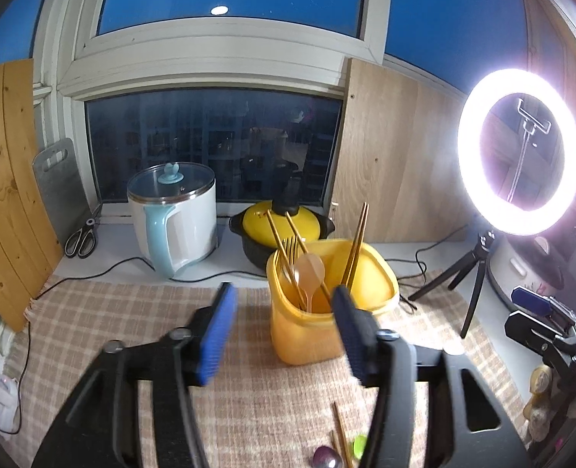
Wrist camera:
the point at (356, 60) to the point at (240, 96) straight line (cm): 25.7
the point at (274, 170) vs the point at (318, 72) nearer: point at (318, 72)
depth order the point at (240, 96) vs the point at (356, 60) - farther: point at (240, 96)
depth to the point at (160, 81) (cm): 34.4
